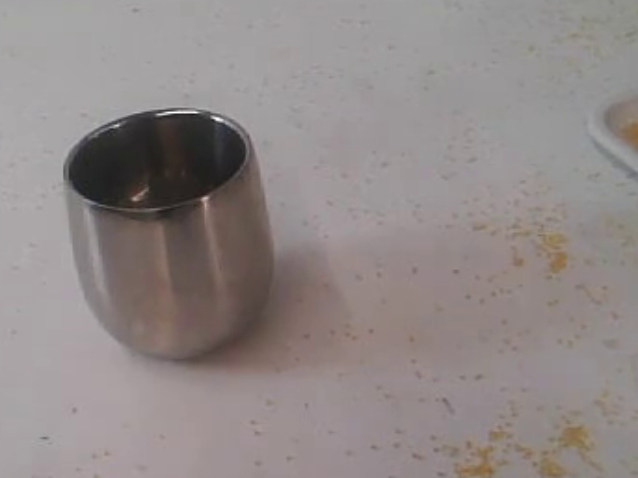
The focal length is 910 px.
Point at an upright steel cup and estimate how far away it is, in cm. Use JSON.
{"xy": [170, 229], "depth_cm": 30.4}
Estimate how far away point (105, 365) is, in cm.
35.6
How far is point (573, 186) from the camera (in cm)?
40.8
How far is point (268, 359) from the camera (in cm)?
34.7
